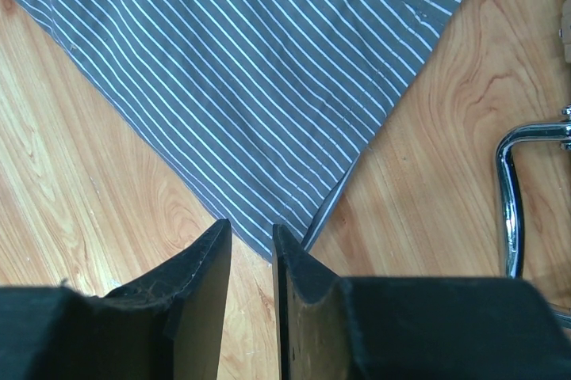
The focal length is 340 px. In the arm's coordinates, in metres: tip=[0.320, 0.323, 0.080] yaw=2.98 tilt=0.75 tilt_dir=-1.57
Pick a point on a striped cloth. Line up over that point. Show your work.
Striped cloth: at (256, 85)
Spot straight below the gripper: (268, 204)
Offset right in the picture ≈ -0.007 m
Offset up in the picture ≈ 0.070 m
Picture right, in the arm's axes = (cos(yaw), sin(yaw)) = (cos(2.98), sin(2.98)) = (-0.987, 0.161)
Picture up, in the arm's axes = (-sin(yaw), cos(yaw)) = (-0.161, -0.987)
Move = offset right × picture right + offset up × picture up = -0.007 × (-0.987, 0.161) + 0.070 × (-0.161, -0.987) = (-0.004, -0.070) m
Goal = tip + move = (0.320, 0.323) + (-0.004, -0.070) = (0.316, 0.253) m
Distance to move = √((-0.004)² + (-0.070)²) = 0.070 m
Lined up before the move (within 0.02 m)? 0.070 ≥ 0.02, so no
